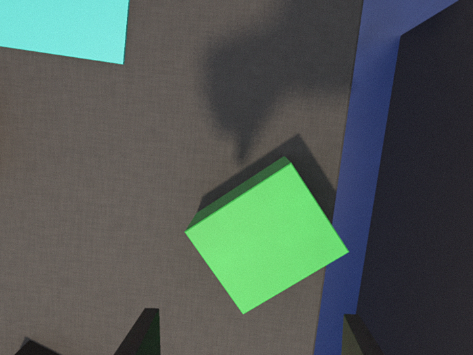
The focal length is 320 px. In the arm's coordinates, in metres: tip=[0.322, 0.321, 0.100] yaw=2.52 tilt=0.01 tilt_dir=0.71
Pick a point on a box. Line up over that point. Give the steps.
Box: pixel (265, 235)
Going straight down, the gripper lands at: (251, 236)
Offset right in the image ≈ 0.010 m
Offset up in the image ≈ 0.001 m
Image right, in the arm's axes = (cos(yaw), sin(yaw)) = (cos(2.52), sin(2.52)) = (-0.813, 0.582)
Image up, in the arm's axes = (-sin(yaw), cos(yaw)) = (-0.582, -0.813)
Move = offset right × image right + offset up × image up = 0.010 × (-0.813, 0.582) + 0.001 × (-0.582, -0.813) = (-0.009, 0.005) m
Goal = tip + move = (0.322, 0.321) + (-0.009, 0.005) = (0.313, 0.326) m
Length of the move = √((-0.009)² + 0.005²) = 0.010 m
Already lined up (within 0.02 m)? 0.010 < 0.02, so yes
